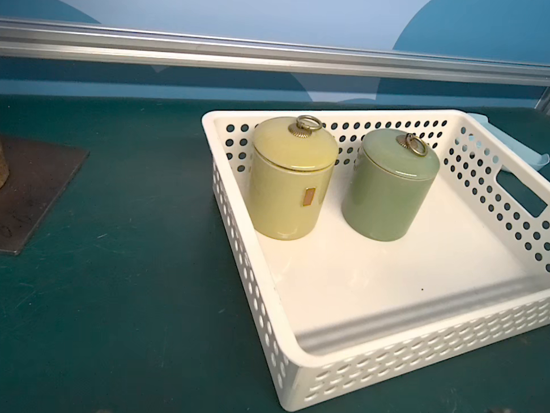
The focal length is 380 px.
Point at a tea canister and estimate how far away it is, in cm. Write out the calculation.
Pixel: (295, 148)
Edges: (250, 172), (329, 181)
Span in pixels = √((329 − 250)² + (181 − 172)²) = 80 px
Physical span ≈ 7.0 cm
Depth = focal length × physical span ÷ span in pixels = 380 × 7.0 ÷ 80 = 33.2 cm
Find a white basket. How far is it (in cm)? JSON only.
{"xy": [363, 308], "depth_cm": 32.9}
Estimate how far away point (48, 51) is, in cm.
41.6
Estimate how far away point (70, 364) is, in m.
0.253
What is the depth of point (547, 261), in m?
0.394
